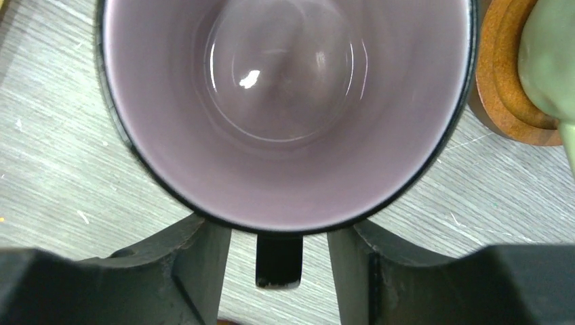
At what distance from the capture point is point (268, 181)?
0.10 meters

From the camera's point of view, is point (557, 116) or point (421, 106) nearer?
point (421, 106)

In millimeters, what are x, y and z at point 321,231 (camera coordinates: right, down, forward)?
(10, 18, 80)

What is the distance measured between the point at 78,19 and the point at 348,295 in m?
0.18

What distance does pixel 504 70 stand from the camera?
0.15 meters

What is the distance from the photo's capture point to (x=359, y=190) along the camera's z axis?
0.08 metres

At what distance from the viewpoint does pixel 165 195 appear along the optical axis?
0.18 metres

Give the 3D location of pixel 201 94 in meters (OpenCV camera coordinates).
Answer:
(-0.036, -0.031, 0.127)

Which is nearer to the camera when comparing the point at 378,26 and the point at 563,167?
the point at 378,26

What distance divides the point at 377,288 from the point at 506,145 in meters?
0.17

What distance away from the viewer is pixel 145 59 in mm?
77

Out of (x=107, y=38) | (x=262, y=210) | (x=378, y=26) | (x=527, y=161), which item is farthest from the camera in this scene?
(x=527, y=161)

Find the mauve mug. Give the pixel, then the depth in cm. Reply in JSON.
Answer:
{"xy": [285, 101], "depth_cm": 14.9}

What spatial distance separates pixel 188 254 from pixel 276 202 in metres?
0.03

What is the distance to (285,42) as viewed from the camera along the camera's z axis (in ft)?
0.46

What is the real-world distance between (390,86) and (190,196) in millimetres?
76

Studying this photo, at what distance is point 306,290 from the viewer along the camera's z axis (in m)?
0.21

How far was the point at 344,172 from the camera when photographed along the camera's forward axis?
9.7 cm
